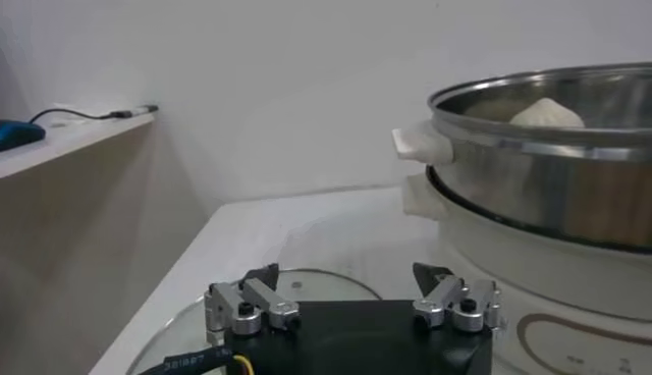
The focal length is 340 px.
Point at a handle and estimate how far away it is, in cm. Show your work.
Location: (422, 145)
Opposite edges: (396, 152), (447, 139)
Span in pixels = √((447 − 396)² + (152 − 139)²) = 53 px
Physical span ≈ 4.3 cm
Depth = focal length × physical span / span in pixels = 340 × 4.3 / 53 = 27.6 cm
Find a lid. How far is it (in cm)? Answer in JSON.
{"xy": [307, 284], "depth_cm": 42.8}
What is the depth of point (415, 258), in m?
0.459
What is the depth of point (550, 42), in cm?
57.1
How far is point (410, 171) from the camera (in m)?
0.681
